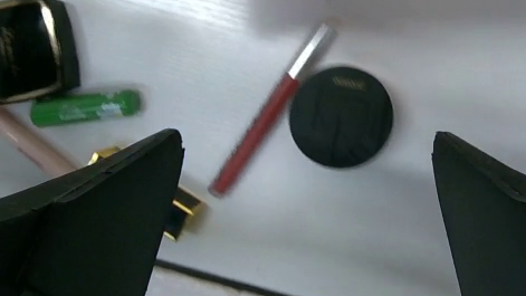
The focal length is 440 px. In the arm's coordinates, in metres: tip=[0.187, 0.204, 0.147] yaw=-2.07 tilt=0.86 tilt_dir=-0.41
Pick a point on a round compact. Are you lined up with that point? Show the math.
Round compact: pixel (341, 108)
Spot straight below the gripper: (332, 115)
Gap right in the image ≈ 0.005 m
Gap up in the image ≈ 0.004 m
Image right, in the arm's axes = (cos(yaw), sin(yaw)) = (cos(-2.07), sin(-2.07)) = (-0.479, -0.878)
Image up, in the arm's axes = (-sin(yaw), cos(yaw)) = (0.878, -0.479)
Move = gap right × image right + gap up × image up = 0.005 × (-0.479, -0.878) + 0.004 × (0.878, -0.479) = (0.001, -0.006) m
New position = tip + move = (0.187, 0.204) + (0.001, -0.006) = (0.188, 0.198) m
Length of the move = √(0.001² + (-0.006)²) = 0.006 m
Lined up (within 0.02 m)? 0.006 < 0.02, so yes
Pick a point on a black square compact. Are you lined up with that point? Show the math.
Black square compact: pixel (20, 53)
Spot straight below the gripper: (332, 115)
Gap right in the image ≈ -0.203 m
Gap up in the image ≈ 0.038 m
Image right, in the arm's axes = (cos(yaw), sin(yaw)) = (cos(-2.07), sin(-2.07)) = (-0.479, -0.878)
Image up, in the arm's axes = (-sin(yaw), cos(yaw)) = (0.878, -0.479)
Move = gap right × image right + gap up × image up = -0.203 × (-0.479, -0.878) + 0.038 × (0.878, -0.479) = (0.131, 0.160) m
New position = tip + move = (0.187, 0.204) + (0.131, 0.160) = (0.318, 0.364) m
Length of the move = √(0.131² + 0.160²) = 0.207 m
Lined up (within 0.02 m)? 0.207 ≥ 0.02, so no
